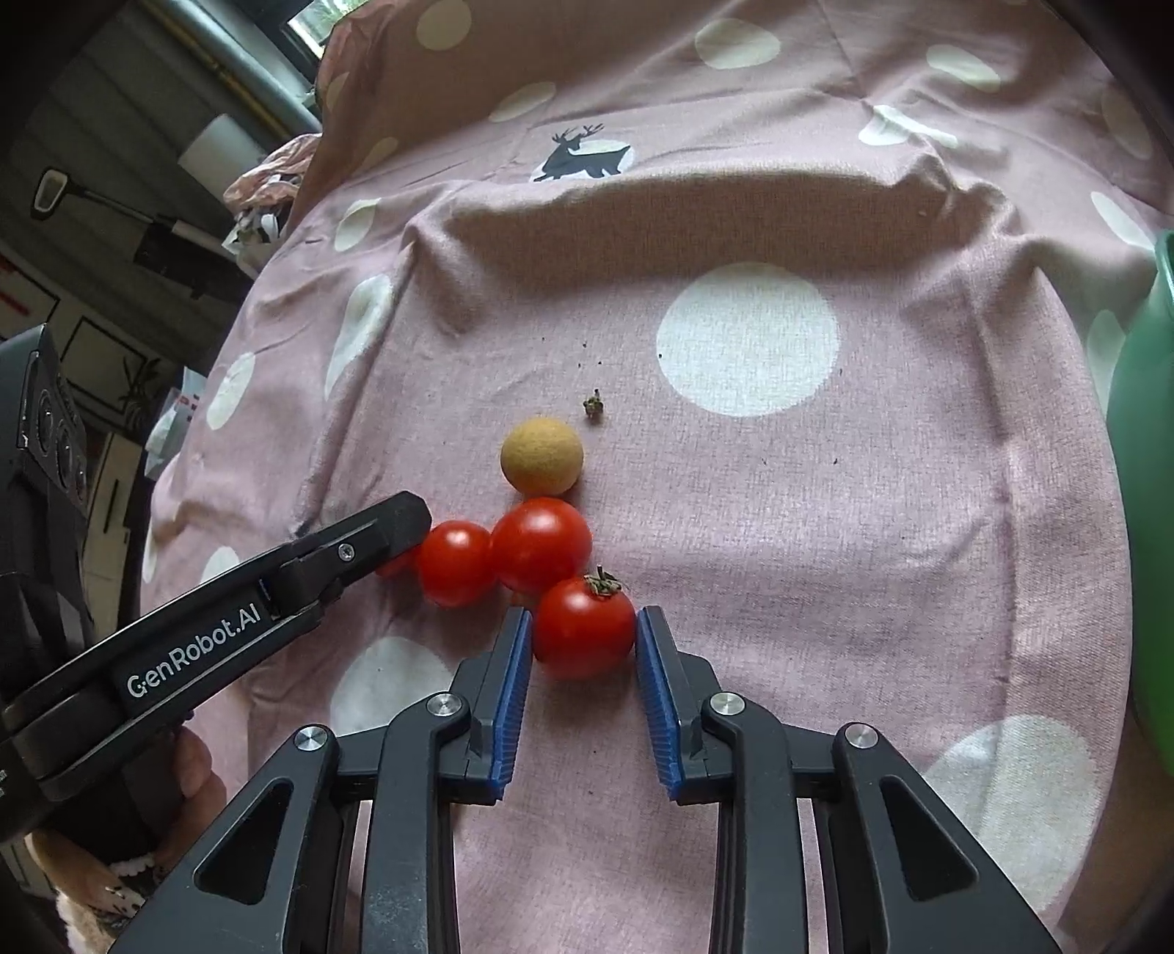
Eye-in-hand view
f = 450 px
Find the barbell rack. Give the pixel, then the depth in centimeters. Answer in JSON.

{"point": null, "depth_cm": null}

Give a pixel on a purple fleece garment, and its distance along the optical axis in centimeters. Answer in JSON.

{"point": null, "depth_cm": null}

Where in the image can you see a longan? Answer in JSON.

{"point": [542, 454]}

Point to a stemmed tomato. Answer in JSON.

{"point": [583, 628]}

